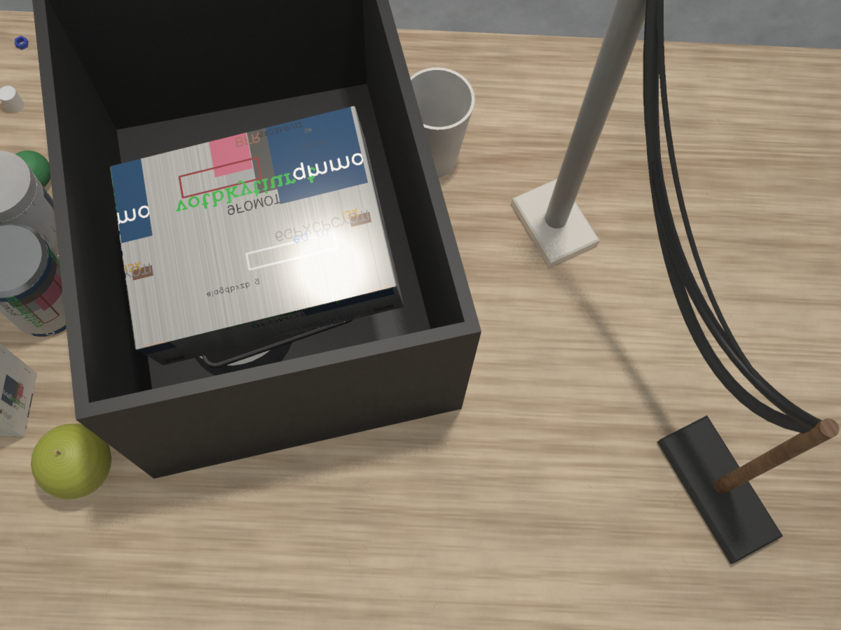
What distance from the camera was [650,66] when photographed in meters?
0.637

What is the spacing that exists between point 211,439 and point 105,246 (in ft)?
0.658

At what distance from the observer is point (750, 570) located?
0.825 m

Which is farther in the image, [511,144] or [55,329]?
[511,144]

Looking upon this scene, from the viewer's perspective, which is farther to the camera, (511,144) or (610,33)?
(511,144)

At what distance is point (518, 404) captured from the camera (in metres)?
0.877

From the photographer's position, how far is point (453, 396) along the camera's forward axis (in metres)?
0.823

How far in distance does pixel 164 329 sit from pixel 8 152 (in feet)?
0.892

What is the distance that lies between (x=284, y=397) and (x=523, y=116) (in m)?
0.467

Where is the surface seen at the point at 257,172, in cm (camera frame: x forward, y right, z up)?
(74.5, -13.6, 11.9)

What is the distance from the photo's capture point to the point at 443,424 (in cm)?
86.8

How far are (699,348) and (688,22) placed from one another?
0.863 metres

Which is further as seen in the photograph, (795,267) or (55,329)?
(795,267)

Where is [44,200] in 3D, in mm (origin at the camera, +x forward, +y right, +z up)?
(864, -364, 111)

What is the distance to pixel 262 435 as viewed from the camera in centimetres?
79.0

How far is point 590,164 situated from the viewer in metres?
0.978

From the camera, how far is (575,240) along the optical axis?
36.50 inches

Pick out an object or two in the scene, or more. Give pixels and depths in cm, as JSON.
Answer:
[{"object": "cap", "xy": [11, 99], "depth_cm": 96.3}, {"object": "can", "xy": [30, 281], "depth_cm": 79.5}]
